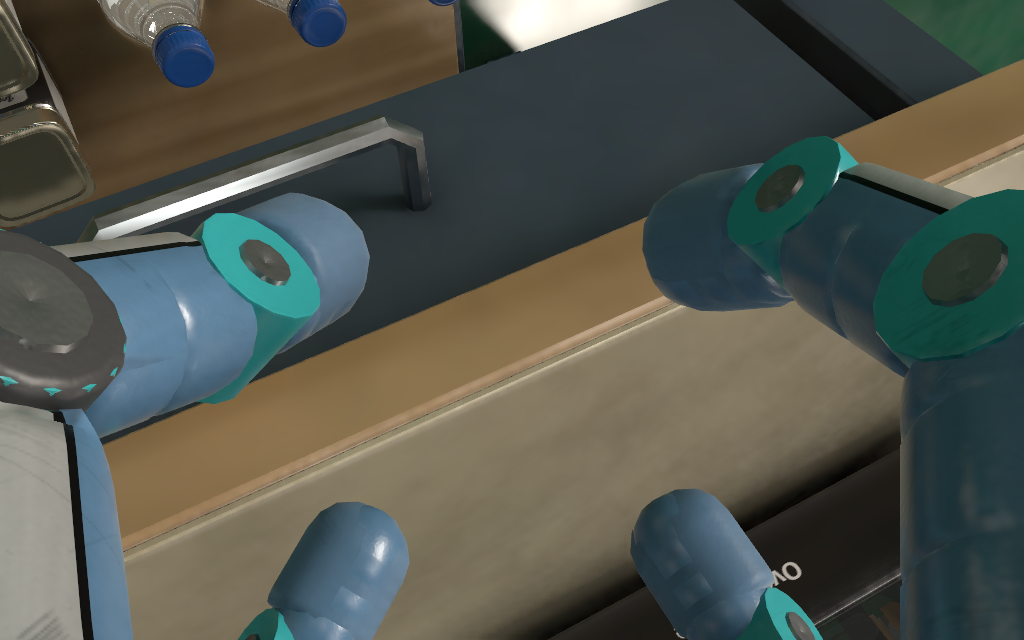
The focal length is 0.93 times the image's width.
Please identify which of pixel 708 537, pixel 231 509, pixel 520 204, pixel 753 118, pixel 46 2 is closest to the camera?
pixel 708 537

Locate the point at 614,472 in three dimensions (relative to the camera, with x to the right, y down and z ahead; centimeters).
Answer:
(3.7, 5.5, 34.5)

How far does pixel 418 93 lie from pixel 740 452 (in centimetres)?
19.6

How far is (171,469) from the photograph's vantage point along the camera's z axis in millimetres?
250

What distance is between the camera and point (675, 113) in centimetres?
37.6

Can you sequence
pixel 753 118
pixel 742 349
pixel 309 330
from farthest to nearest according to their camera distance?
pixel 753 118 → pixel 742 349 → pixel 309 330

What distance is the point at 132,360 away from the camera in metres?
0.072

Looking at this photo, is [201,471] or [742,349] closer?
[201,471]

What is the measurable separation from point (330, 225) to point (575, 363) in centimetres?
17.6

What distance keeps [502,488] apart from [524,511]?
25 millimetres

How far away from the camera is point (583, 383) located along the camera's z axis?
0.286 metres

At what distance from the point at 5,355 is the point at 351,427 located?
0.199m

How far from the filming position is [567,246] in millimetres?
334

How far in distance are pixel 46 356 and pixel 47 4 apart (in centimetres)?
76.0

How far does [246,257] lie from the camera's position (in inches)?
3.53

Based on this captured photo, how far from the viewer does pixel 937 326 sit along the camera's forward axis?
65mm

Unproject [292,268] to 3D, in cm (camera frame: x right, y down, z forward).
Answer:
(-2.2, -0.5, 9.5)

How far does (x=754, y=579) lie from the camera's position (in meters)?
0.127

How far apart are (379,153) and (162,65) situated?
0.256 meters

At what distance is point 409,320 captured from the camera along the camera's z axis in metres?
0.279

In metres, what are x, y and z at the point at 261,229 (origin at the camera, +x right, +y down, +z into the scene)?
(-0.025, -0.009, 0.096)

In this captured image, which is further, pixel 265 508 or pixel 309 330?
pixel 265 508

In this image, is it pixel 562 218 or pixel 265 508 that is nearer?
pixel 265 508
